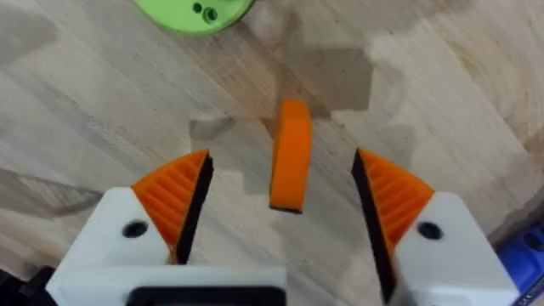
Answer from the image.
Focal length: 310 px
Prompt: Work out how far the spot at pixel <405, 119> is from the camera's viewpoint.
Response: Approx. 249 millimetres.

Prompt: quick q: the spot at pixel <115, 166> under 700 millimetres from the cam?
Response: Yes.

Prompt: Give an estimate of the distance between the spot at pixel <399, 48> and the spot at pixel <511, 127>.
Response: Approx. 116 millimetres.

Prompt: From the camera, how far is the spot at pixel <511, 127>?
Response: Approx. 250 millimetres.

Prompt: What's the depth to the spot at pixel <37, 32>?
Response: Approx. 227 millimetres.

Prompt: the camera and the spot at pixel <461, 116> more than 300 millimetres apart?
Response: No.

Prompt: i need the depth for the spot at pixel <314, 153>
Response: Approx. 262 millimetres.

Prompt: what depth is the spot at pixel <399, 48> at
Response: Approx. 228 millimetres.

